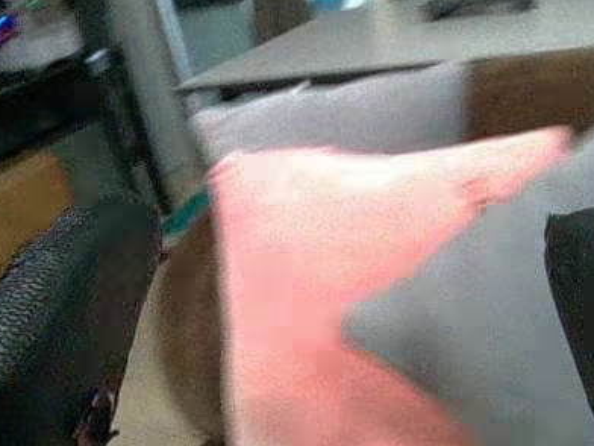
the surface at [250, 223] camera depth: 51.1 centimetres.
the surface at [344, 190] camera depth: 48.2 centimetres.
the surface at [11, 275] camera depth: 7.0 centimetres.
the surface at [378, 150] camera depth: 60.0 centimetres.
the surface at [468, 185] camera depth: 45.9 centimetres.
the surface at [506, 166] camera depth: 46.0 centimetres.
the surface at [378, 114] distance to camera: 60.4 centimetres.
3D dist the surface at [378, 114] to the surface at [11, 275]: 55.8 centimetres.
